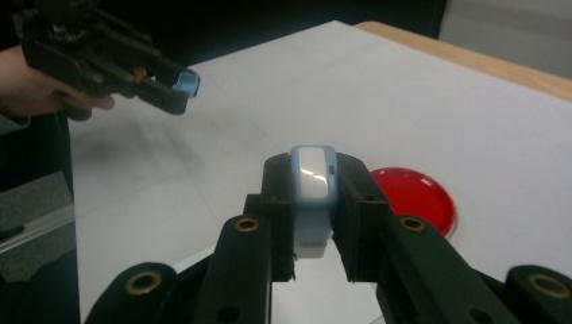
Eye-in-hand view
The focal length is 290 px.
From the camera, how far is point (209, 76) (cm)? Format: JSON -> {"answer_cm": 45.2}
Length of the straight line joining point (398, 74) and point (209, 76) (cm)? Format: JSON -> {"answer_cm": 27.7}
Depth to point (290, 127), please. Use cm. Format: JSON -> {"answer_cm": 33.7}
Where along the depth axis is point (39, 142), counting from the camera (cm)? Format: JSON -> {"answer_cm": 111.0}
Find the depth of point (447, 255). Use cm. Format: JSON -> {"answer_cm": 5.9}
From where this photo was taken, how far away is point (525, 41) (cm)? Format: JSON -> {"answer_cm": 132.8}
